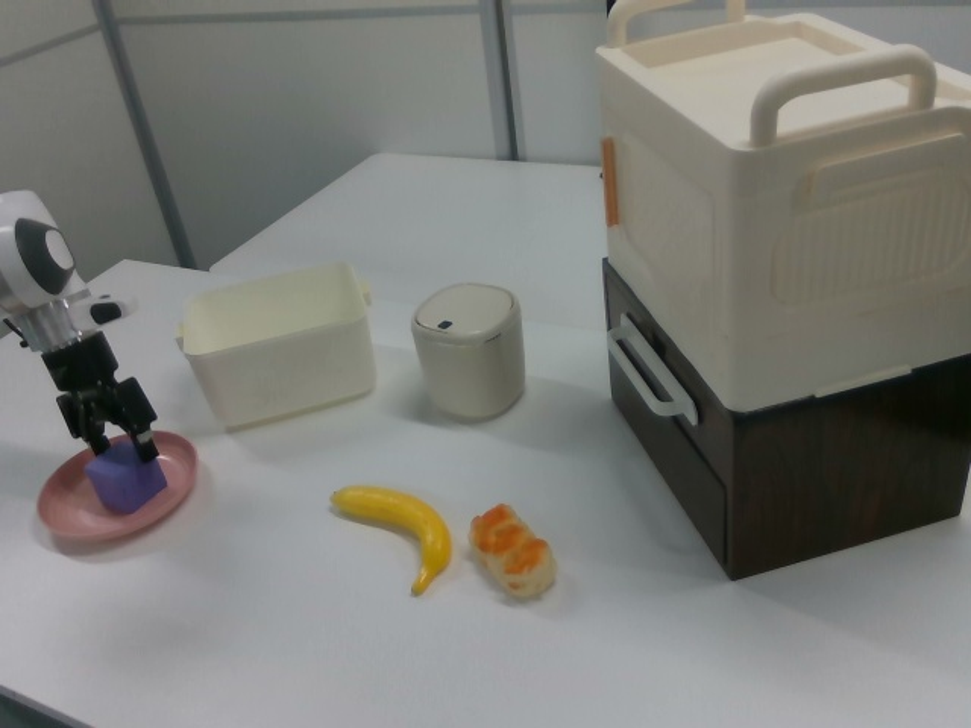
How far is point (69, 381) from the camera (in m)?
1.09
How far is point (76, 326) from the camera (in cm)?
107.7
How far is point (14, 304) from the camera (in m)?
0.99
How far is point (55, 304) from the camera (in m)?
1.07
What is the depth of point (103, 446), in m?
1.18
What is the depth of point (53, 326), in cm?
106.8
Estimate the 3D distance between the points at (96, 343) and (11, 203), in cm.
18.3
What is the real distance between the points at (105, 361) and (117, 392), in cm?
4.9
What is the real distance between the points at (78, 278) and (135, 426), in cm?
19.1
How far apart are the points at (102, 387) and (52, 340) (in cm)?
7.8
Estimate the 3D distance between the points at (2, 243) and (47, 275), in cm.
5.3
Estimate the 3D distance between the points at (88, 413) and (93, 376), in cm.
6.9
